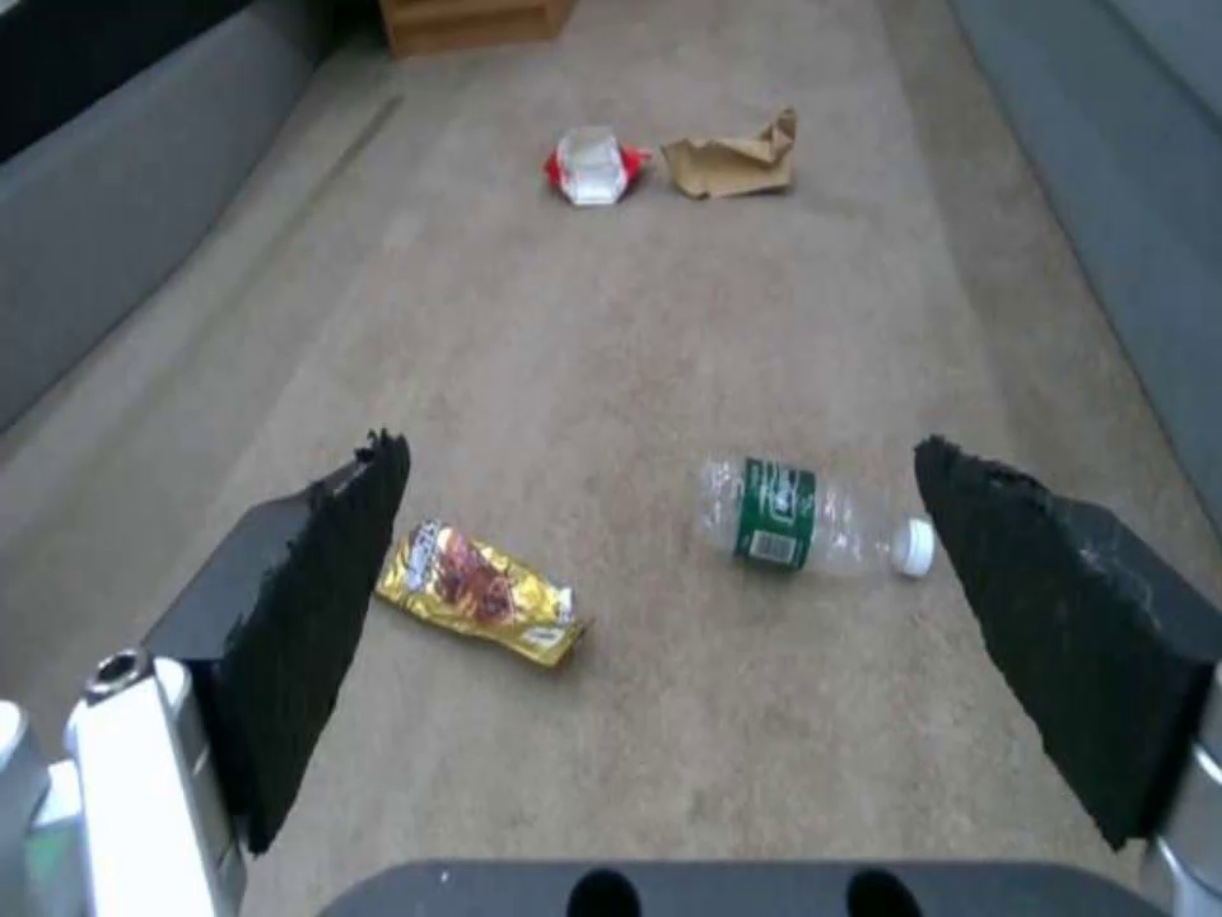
<question>I want to know how far the yellow snack wrapper at 447,577 is from the camera. Reply in plain English.</question>
<answer>Depth: 0.527 meters.</answer>
<question>The bottle at 765,511 — real length? Reply in plain English.</question>
<answer>Looks like 0.178 meters.</answer>
<question>Tell me which of the brown paper at 723,167 and the bottle at 765,511 is more distant from the lens. Reply in plain English.</question>
<answer>The brown paper is the more distant one.</answer>
<question>Please compute the straight-line distance between the yellow snack wrapper at 447,577 and the brown paper at 723,167. Reply in plain English.</question>
<answer>Roughly 0.575 meters in a straight line.</answer>
